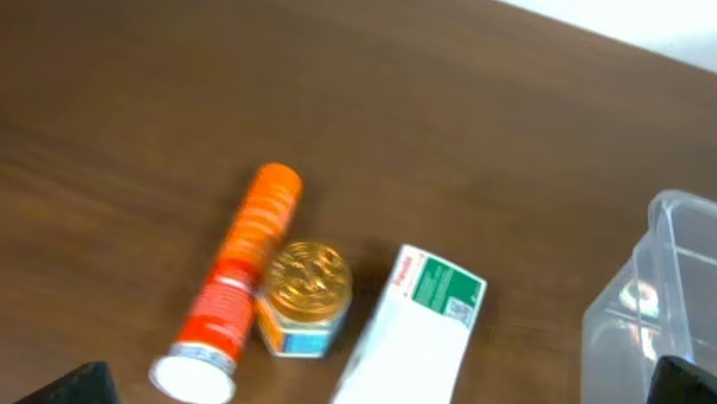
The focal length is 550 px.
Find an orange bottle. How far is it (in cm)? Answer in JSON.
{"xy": [191, 374], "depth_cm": 23.7}
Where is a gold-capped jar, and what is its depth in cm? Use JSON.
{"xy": [303, 302], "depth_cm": 24.4}
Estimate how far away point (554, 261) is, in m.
0.365
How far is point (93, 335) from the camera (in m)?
0.263
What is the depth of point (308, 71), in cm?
44.3
